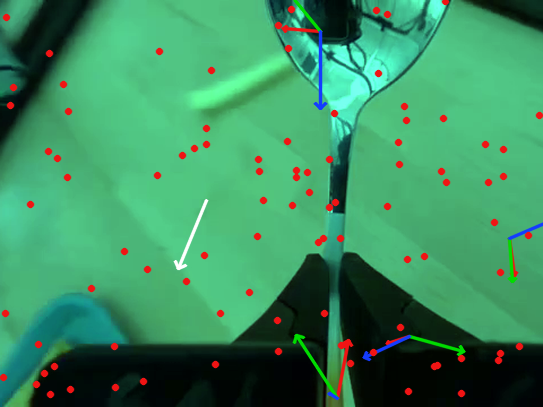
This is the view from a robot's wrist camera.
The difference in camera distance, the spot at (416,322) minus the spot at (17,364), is -30 cm.
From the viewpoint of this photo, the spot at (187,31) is 37 cm away.
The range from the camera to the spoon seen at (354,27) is 9 cm.
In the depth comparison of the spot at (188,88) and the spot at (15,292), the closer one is the spot at (188,88).
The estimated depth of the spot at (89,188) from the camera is 39 cm.
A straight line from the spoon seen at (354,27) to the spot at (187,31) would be 33 cm long.
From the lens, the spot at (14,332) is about 40 cm away.
